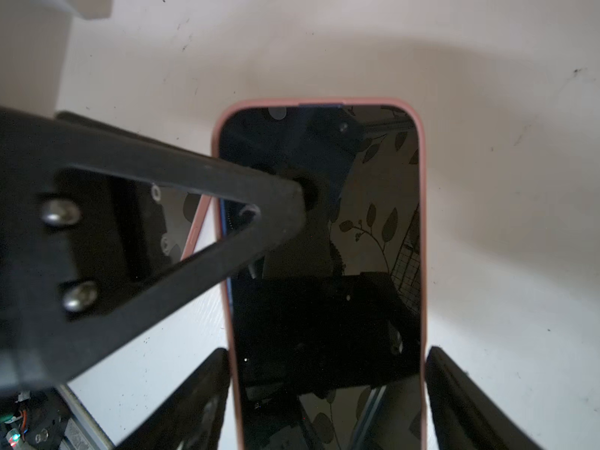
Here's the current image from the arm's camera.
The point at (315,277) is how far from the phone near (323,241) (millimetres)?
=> 12mm
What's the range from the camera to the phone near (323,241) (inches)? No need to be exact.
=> 3in
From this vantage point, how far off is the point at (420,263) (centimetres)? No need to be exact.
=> 8cm
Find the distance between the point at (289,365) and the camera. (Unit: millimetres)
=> 89mm
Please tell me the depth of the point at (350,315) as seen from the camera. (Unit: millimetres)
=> 86mm
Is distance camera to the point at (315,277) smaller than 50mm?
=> no
